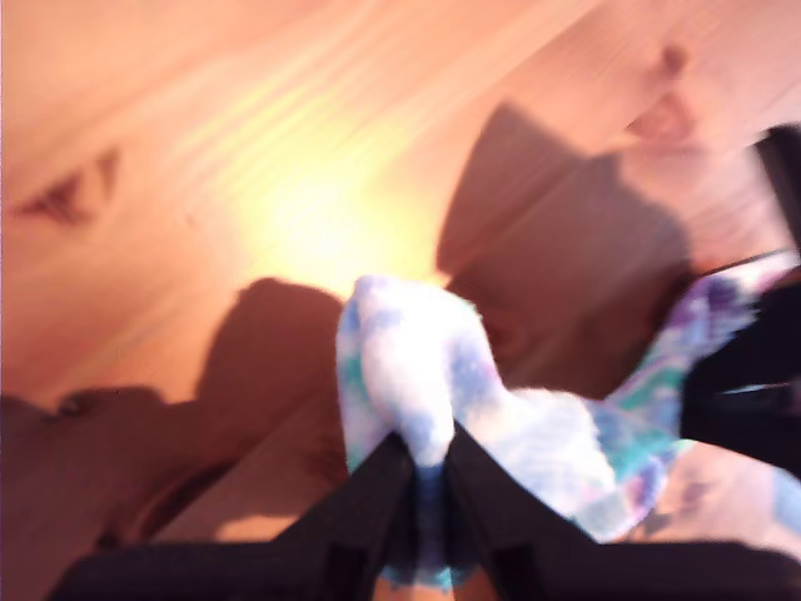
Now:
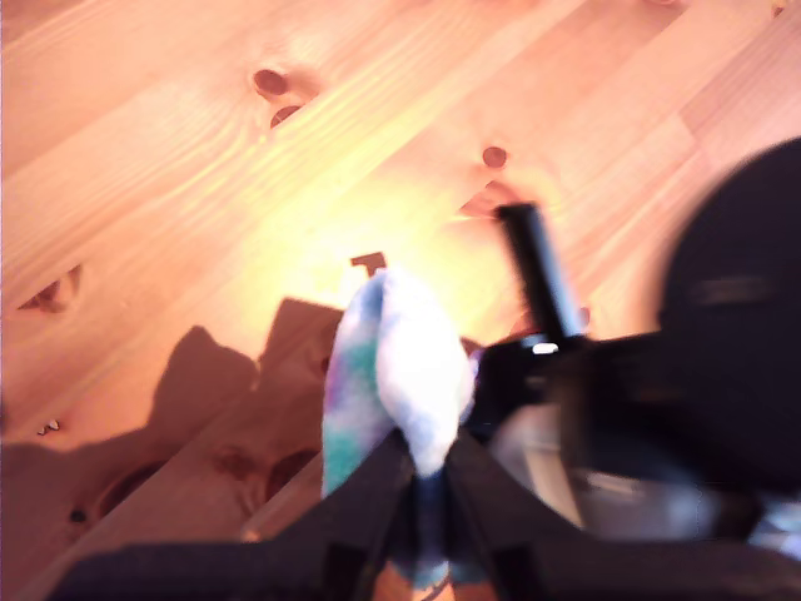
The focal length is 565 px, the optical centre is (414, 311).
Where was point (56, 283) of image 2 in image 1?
[77, 177]
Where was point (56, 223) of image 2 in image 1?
[79, 74]
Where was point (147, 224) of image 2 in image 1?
[223, 94]
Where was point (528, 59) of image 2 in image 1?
out of view
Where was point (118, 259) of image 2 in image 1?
[178, 147]
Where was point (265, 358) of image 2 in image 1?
hidden
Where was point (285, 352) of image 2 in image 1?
hidden
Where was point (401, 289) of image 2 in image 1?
moved
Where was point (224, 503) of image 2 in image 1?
hidden
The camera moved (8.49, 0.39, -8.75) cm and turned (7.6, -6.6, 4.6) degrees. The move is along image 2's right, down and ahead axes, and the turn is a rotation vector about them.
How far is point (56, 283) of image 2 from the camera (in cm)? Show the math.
Same point in image 1: (77, 177)
Lens distortion: small
With the camera's turn undone = (77, 177) rotated by (-7.6, 6.6, -4.6) degrees = (159, 282)
Disparity in x = 159 - 56 = 103 px
Pixels from centre = 159 - 414 = -255 px
Depth = (focal length × move right - pixels from centre × move ahead) / disparity = (565 × 8.49 - (-255) × (-8.75)) / 103 = (4796.85 - 2231.25) / 103 = 2565.6 / 103 = 24.9 cm
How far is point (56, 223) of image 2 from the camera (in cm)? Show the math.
Same point in image 1: (79, 74)
Lens distortion: small
With the camera's turn undone = (79, 74) rotated by (-7.6, 6.6, -4.6) degrees = (160, 191)
Disparity in x = 160 - 56 = 104 px
Pixels from centre = 160 - 414 = -254 px
Depth = (focal length × move right - pixels from centre × move ahead) / disparity = (565 × 8.49 - (-254) × (-8.75)) / 104 = (4796.85 - 2222.5) / 104 = 2574.35 / 104 = 24.8 cm
